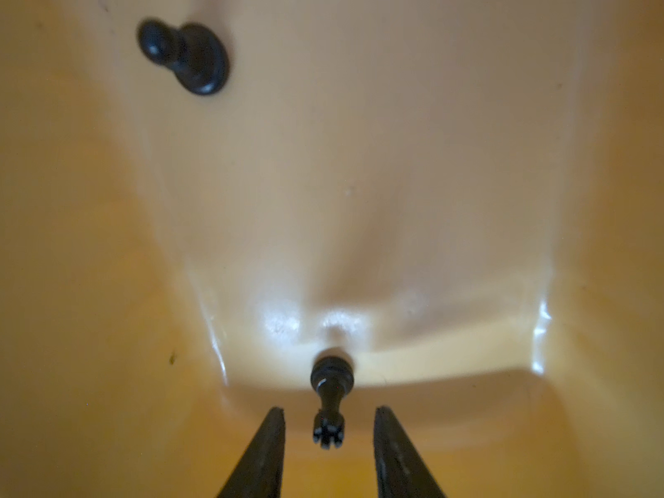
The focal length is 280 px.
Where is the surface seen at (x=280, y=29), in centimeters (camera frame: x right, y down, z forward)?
(-1.4, -5.5, 7.8)

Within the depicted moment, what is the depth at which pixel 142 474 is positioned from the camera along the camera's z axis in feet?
0.270

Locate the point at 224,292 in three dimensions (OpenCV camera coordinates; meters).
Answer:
(-0.041, 0.016, 0.105)

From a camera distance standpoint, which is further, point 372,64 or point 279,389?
point 279,389

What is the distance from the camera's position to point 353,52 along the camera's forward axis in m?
0.079

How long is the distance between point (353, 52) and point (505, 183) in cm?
5.8

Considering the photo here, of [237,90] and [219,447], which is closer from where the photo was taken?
[237,90]

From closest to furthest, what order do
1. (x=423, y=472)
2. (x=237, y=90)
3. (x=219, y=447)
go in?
(x=423, y=472)
(x=237, y=90)
(x=219, y=447)

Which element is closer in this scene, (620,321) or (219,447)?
(620,321)

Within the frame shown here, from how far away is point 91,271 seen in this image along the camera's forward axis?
2.99 inches

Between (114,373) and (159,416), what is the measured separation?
24 mm

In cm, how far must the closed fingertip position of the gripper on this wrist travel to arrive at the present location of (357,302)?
4.0

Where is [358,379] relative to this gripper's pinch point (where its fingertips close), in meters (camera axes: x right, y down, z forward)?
(0.013, -0.003, 0.025)

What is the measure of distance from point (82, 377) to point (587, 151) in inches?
5.91

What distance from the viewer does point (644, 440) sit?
76 mm

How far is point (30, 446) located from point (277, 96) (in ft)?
0.323

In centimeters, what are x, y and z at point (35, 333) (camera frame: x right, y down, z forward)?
(-6.7, 1.8, 6.1)

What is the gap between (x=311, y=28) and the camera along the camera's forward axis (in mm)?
78

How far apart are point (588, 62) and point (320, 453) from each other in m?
0.156

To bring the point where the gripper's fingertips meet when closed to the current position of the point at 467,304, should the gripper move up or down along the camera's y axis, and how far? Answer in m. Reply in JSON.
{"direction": "up", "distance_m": 0.036}

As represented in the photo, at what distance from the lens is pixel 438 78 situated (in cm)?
8.0

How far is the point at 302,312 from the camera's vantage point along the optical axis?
106mm

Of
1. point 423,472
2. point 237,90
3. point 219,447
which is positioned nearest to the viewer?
point 423,472

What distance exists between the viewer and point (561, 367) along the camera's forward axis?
0.102 meters

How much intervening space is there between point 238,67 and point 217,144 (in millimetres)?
21

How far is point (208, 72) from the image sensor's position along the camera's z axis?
7.6 cm

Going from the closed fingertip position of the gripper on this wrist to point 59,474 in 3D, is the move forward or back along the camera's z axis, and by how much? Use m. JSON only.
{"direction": "back", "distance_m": 0.030}
